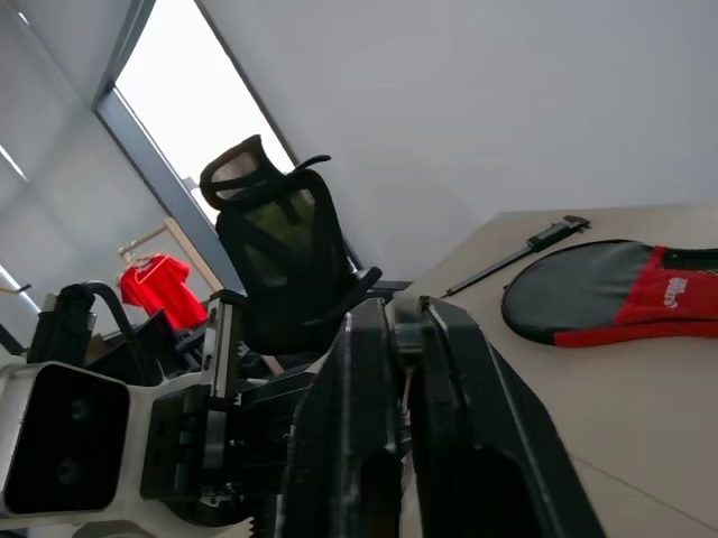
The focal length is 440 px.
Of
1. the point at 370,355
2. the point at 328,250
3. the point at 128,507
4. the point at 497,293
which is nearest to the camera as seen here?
the point at 370,355

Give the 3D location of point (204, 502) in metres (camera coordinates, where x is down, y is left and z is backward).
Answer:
(0.088, 0.056, -0.165)

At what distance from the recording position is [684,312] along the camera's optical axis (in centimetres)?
38.7

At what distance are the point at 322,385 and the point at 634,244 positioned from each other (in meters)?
0.542

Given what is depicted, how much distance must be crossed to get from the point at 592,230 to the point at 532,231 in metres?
0.100

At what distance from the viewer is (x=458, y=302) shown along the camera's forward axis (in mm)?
640

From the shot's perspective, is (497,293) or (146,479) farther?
(497,293)

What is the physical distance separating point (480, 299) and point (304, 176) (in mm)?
640

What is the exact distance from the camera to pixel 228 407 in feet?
0.554

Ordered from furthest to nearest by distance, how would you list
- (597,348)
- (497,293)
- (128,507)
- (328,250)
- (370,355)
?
(328,250)
(497,293)
(597,348)
(128,507)
(370,355)

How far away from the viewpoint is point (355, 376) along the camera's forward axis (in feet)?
0.219

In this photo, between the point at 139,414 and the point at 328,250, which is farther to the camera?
the point at 328,250

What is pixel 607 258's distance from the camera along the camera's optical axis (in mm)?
509

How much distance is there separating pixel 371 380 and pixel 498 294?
56.6 cm

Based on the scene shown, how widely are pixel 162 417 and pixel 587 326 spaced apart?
403 millimetres

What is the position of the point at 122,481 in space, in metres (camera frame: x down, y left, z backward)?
(0.074, 0.081, -0.153)

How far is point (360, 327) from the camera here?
3.12 inches

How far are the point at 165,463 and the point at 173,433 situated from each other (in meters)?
0.010

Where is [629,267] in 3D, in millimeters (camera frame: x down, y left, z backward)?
(-2, -297, -472)

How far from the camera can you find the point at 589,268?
509mm

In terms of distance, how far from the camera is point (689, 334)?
15.05 inches

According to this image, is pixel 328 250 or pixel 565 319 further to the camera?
pixel 328 250

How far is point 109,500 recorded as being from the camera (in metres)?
0.149
